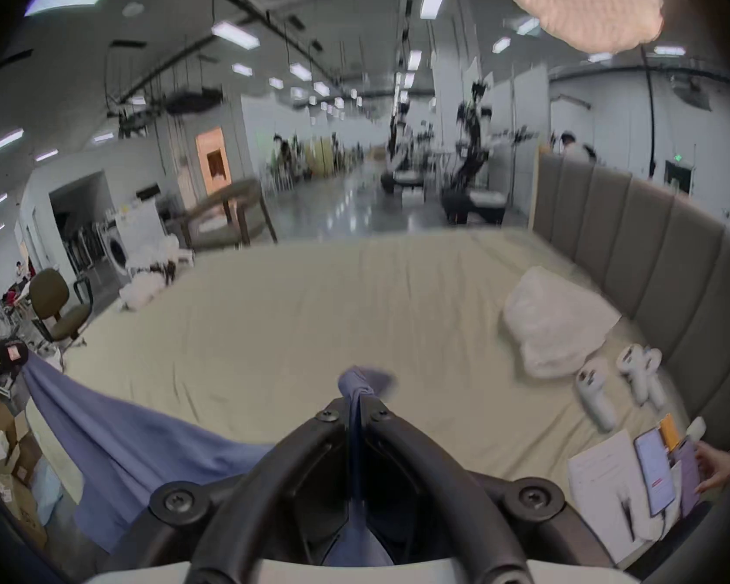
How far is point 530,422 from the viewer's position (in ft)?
0.964

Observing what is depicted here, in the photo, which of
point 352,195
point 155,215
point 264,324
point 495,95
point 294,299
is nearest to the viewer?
point 264,324

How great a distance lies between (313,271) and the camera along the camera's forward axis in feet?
2.526

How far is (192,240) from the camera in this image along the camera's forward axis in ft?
4.965

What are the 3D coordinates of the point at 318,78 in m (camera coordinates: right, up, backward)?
(-1.337, 6.398, -5.523)

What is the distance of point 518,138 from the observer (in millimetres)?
1785

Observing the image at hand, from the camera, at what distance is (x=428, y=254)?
0.798m

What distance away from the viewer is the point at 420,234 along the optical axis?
0.961m

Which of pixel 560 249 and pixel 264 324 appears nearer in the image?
pixel 264 324

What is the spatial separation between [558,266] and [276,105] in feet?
26.635

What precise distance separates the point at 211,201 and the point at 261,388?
5.838 feet

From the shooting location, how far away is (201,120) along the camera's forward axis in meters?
5.053

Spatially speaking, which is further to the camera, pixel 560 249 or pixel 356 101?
pixel 356 101

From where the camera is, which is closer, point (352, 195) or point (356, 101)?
point (352, 195)

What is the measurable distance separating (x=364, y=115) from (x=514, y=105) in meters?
5.560

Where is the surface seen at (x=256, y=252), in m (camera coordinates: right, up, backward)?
(-0.471, 0.172, -0.998)

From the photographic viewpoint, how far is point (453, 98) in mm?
4224

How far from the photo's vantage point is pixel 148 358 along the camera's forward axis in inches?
18.64

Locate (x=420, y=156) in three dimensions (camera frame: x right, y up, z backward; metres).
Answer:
(0.911, 2.205, -3.595)

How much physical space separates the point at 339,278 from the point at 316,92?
26.029 ft

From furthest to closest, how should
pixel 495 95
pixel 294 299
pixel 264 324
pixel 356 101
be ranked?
pixel 356 101, pixel 495 95, pixel 294 299, pixel 264 324

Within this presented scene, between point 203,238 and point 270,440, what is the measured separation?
1.668 metres

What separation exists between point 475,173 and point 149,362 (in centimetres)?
284.8
